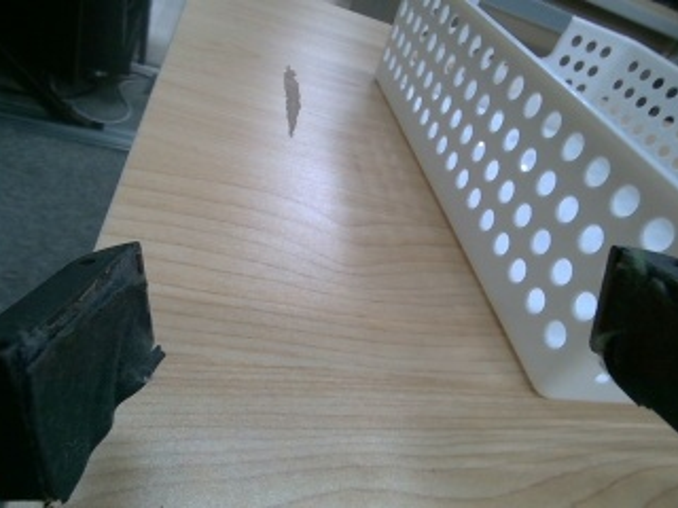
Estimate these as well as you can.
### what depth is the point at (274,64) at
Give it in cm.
Roughly 30.6 centimetres.

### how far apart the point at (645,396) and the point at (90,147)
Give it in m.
Roughly 1.382 metres.

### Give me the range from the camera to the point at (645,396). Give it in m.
0.085 metres.

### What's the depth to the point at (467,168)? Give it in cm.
The depth is 22.1 centimetres.

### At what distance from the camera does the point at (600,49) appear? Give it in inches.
14.6 inches, roughly.

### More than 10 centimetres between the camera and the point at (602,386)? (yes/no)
yes

